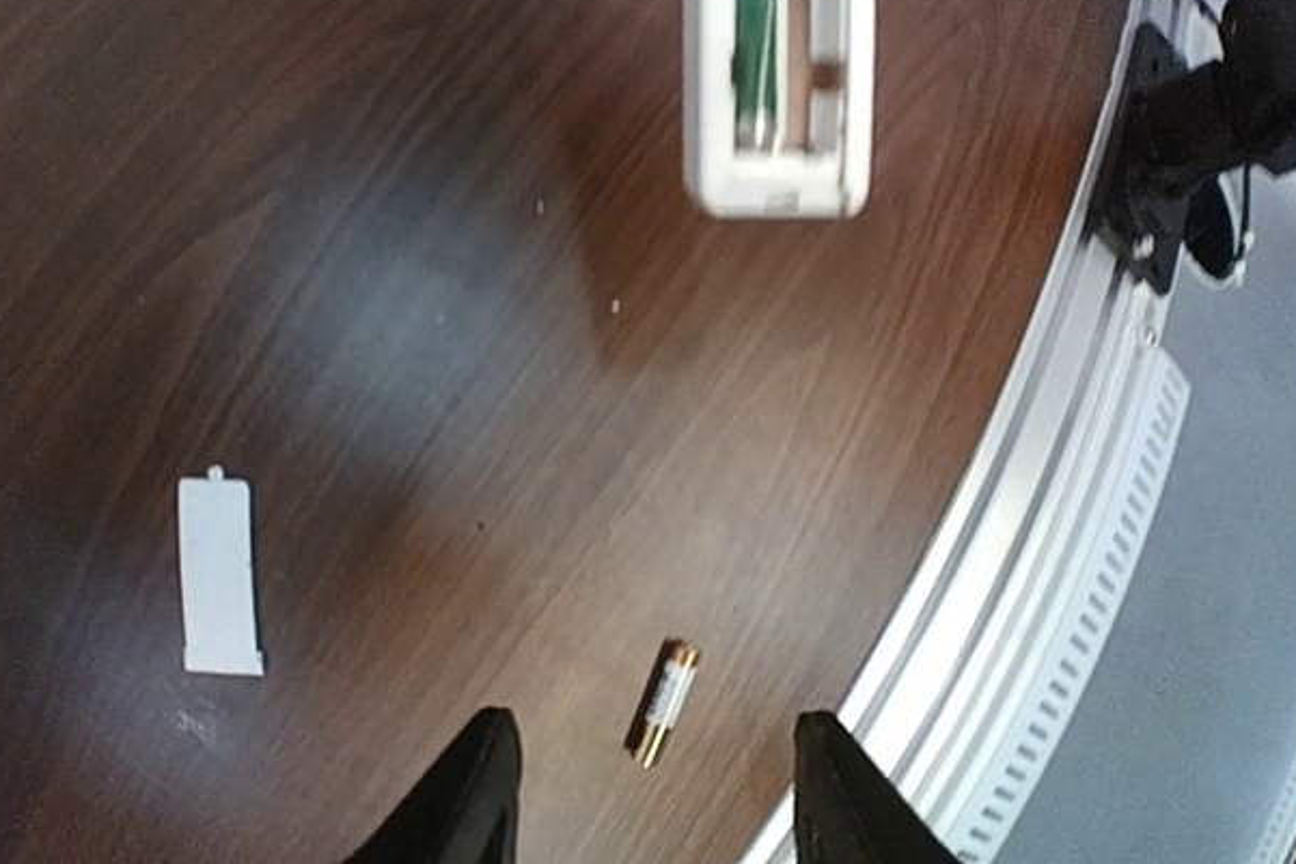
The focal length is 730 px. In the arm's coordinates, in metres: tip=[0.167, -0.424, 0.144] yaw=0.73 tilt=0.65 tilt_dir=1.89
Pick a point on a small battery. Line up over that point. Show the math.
Small battery: at (680, 658)
Spot straight below the gripper: (531, 603)
Error right in the picture ≈ 0.051 m
Error up in the picture ≈ -0.021 m
Picture right, in the arm's axes = (cos(yaw), sin(yaw)) = (cos(0.73), sin(0.73)) = (0.745, 0.667)
Picture up, in the arm's axes = (-sin(yaw), cos(yaw)) = (-0.667, 0.745)
Move = error right × picture right + error up × picture up = 0.051 × (0.745, 0.667) + (-0.021) × (-0.667, 0.745) = (0.052, 0.018) m
Goal = tip + move = (0.167, -0.424) + (0.052, 0.018) = (0.219, -0.406) m
Distance to move = √(0.052² + 0.018²) = 0.055 m
Already lined up (within 0.02 m)? 0.055 ≥ 0.02, so no
